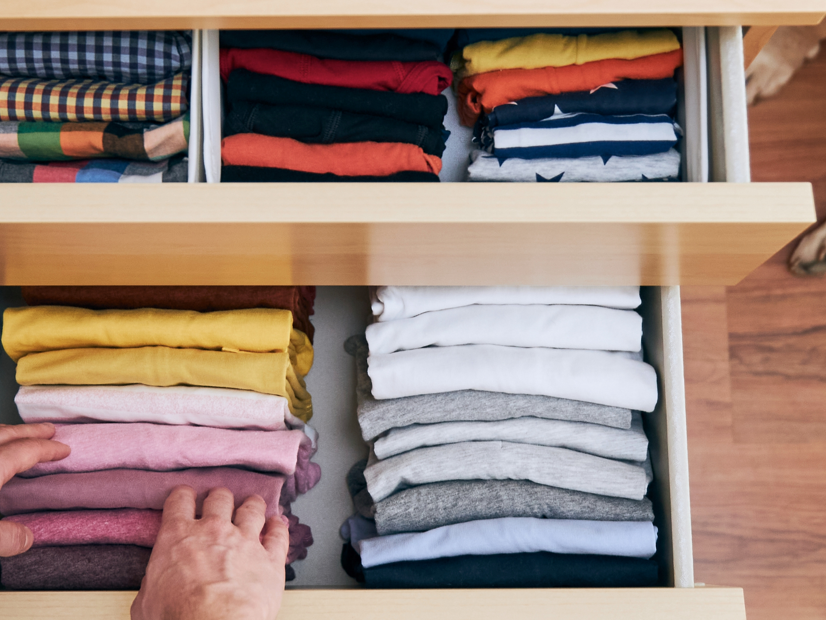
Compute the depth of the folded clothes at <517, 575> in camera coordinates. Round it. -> 35 in.
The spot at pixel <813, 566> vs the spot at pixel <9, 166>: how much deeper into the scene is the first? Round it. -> 12 in.
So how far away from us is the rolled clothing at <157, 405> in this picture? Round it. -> 36 in.
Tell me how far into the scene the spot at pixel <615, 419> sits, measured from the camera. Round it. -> 36 in.
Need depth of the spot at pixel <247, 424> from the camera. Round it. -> 36 in.
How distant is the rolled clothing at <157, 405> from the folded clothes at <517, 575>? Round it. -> 11 in.
